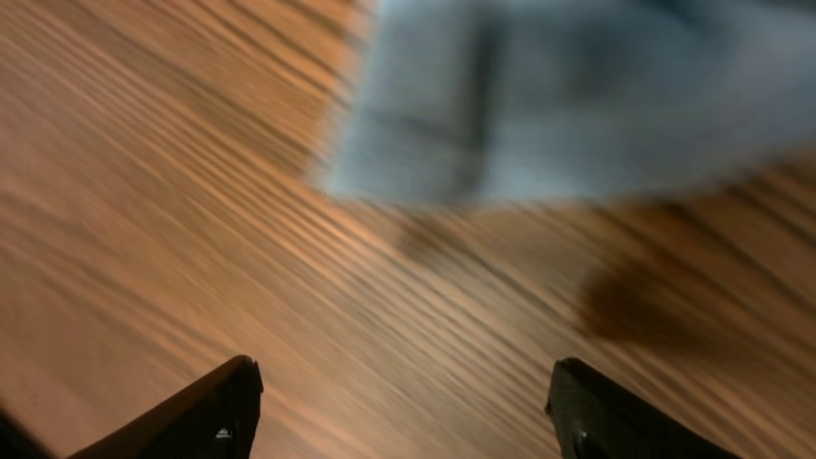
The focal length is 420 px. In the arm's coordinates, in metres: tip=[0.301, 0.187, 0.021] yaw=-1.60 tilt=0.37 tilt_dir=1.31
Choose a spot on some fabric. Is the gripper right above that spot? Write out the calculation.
Fabric: pixel (537, 100)
Spot straight below the gripper: (441, 313)
Error right in the image: about 0.021 m
Error up in the image: about 0.061 m
Image right, in the arm's axes = (cos(yaw), sin(yaw)) = (cos(-1.60), sin(-1.60)) = (-0.029, -1.000)
Image up, in the arm's axes = (-sin(yaw), cos(yaw)) = (1.000, -0.029)
Move = error right * image right + error up * image up = 0.021 * (-0.029, -1.000) + 0.061 * (1.000, -0.029) = (0.060, -0.023) m
Target = tip + move = (0.301, 0.187) + (0.060, -0.023) = (0.361, 0.164) m
Length of the move = sqrt(0.060^2 + (-0.023)^2) = 0.064 m
Lined up (within 0.02 m)? 0.064 >= 0.02, so no
